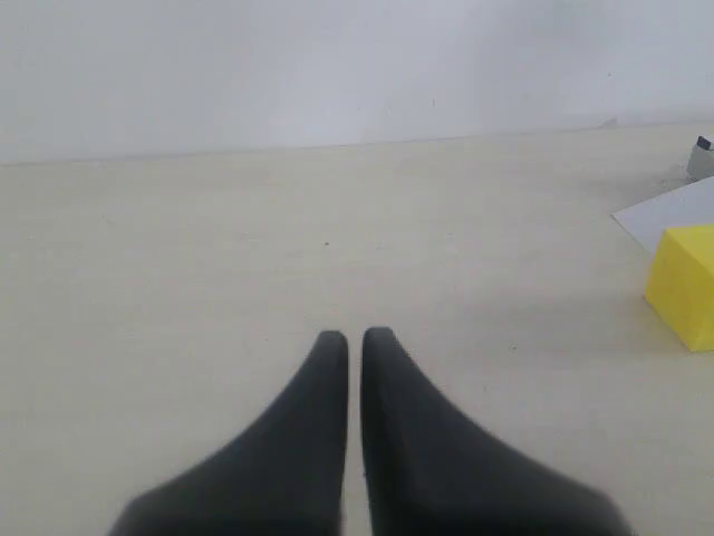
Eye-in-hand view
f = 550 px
<question>Please tell me the depth of pixel <228, 398> as seen from the camera. [centimetres]</question>
<answer>34.6</answer>
<question>What is the true 3D distance from pixel <213, 414> to pixel <681, 270>, in centimetres?</question>
<answer>31.9</answer>
<question>Next: pixel <233, 323> or pixel <114, 86>, which is closer to the camera?</question>
<answer>pixel <233, 323></answer>
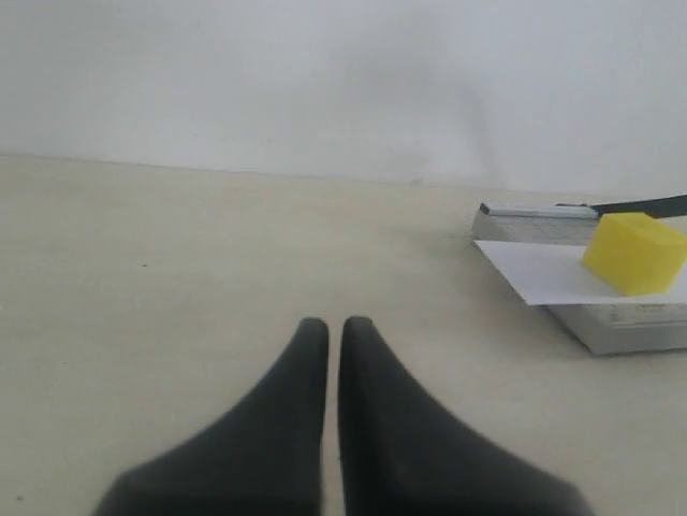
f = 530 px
<question>Please tell me the depth of pixel <216, 159> as seen from the camera. [centimetres]</question>
<answer>67.8</answer>
<question>What is the true 3D distance from pixel <283, 28> to pixel <441, 258>, in centimetres?</question>
<answer>32.2</answer>
<question>Next: pixel <172, 364> or pixel <283, 28>, which is closer to the camera?</question>
<answer>pixel <172, 364></answer>
